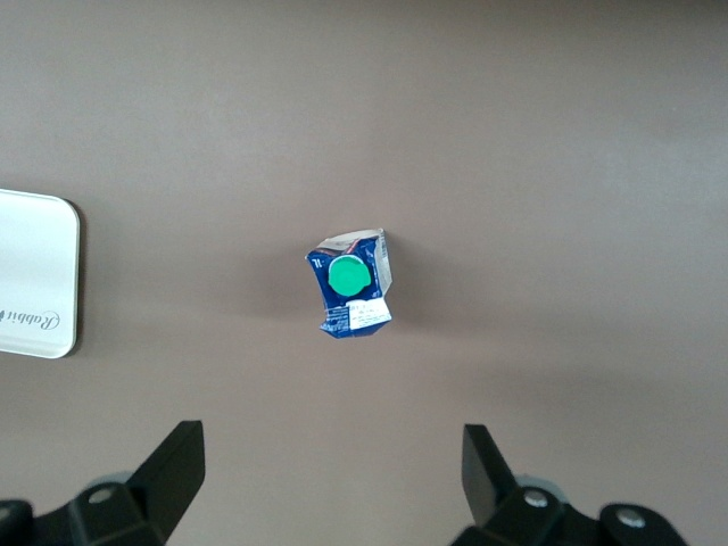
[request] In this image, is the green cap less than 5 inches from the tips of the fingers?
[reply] no
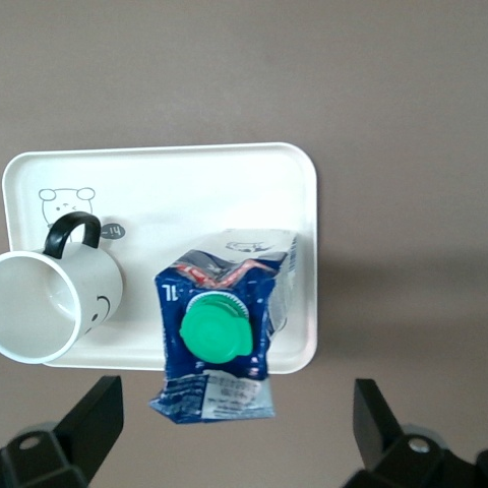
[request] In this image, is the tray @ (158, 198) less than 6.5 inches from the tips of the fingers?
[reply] no
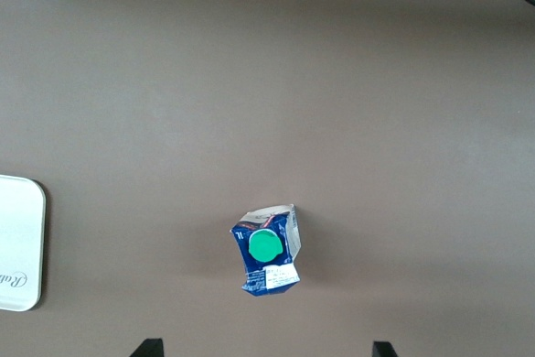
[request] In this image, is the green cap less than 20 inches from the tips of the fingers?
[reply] yes
